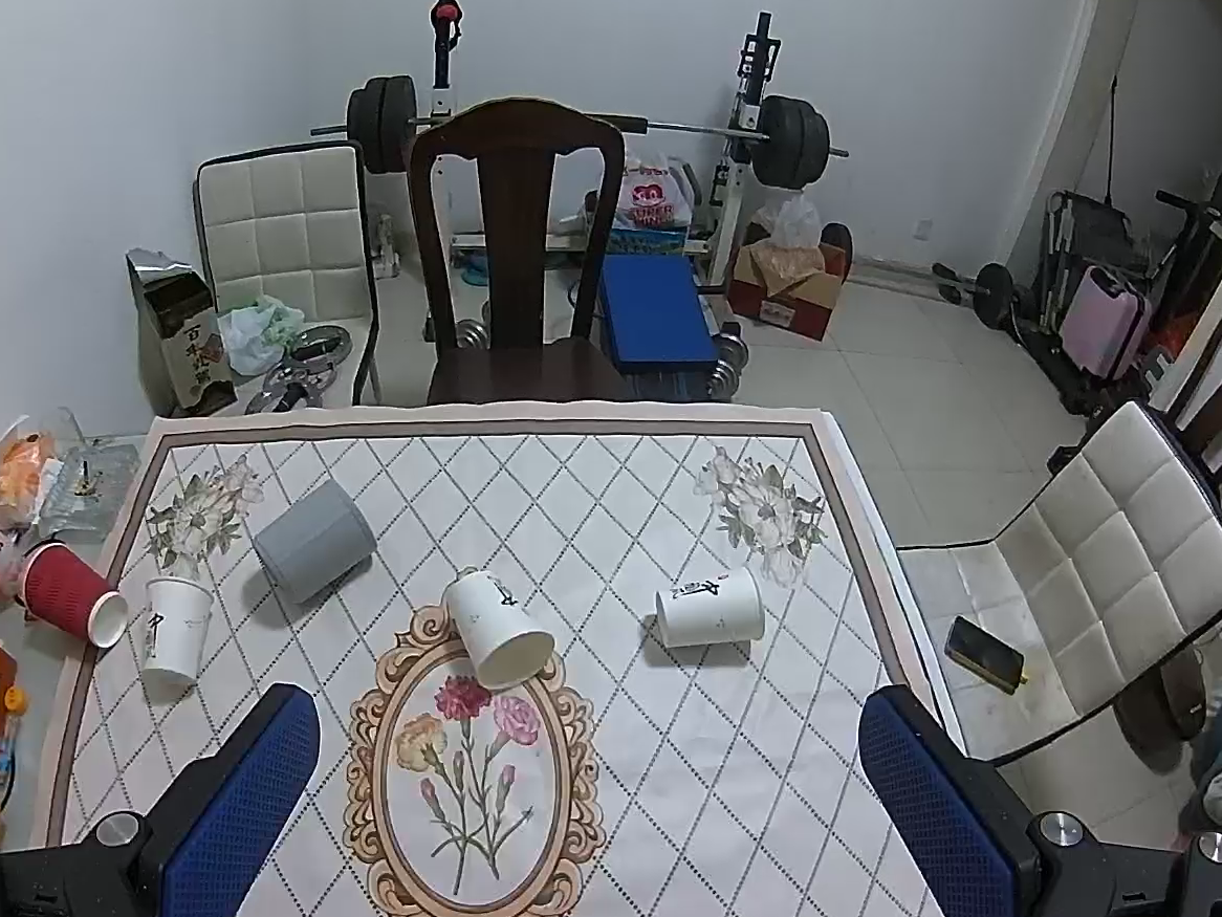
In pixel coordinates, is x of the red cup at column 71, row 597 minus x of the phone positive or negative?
Negative
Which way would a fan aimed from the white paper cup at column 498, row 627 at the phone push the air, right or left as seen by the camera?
Right
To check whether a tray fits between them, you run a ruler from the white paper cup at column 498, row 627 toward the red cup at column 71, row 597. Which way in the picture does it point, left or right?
Left
